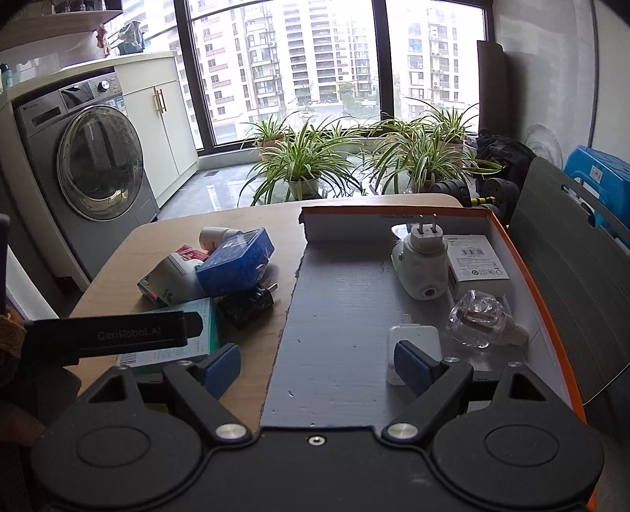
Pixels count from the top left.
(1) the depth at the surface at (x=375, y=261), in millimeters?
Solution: 322 mm
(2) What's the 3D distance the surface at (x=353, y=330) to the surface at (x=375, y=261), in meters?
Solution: 0.097 m
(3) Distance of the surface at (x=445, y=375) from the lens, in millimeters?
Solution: 79 mm
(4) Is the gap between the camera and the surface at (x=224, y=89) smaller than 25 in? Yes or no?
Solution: no
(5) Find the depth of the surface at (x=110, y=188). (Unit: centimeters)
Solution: 95.6 cm
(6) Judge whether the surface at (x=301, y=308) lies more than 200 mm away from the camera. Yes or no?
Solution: yes
